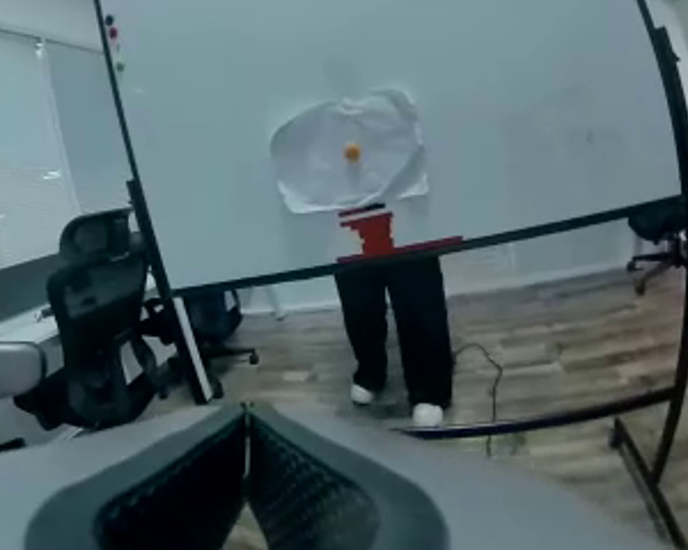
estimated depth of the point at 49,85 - 1417 mm
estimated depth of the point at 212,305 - 1864 mm
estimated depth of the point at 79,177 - 1674 mm
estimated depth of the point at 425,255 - 693 mm
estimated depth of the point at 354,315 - 1515 mm
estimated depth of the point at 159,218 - 772 mm
